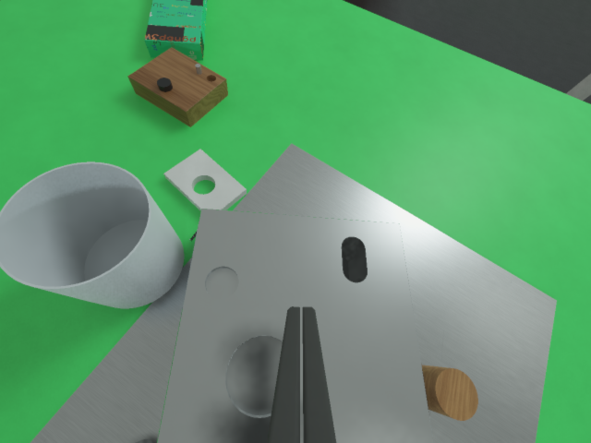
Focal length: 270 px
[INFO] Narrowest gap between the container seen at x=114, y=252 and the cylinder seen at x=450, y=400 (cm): 22.6
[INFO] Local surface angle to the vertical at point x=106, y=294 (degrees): 0
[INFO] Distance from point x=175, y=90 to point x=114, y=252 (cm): 20.2
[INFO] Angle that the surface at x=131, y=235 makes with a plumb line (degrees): 90
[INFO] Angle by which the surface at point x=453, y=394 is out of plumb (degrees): 90
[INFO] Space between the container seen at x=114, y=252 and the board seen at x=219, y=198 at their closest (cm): 3.4
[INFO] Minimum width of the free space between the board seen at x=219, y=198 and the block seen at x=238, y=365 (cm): 1.1
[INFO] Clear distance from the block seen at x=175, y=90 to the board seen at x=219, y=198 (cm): 4.4
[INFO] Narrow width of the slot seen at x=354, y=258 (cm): 2.2
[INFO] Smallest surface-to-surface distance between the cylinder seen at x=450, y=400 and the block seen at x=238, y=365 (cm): 0.5
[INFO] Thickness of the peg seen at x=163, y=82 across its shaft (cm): 1.6
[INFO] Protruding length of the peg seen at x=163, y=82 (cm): 0.7
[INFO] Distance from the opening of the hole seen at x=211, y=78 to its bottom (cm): 0.6
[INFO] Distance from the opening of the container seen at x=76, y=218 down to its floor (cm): 9.3
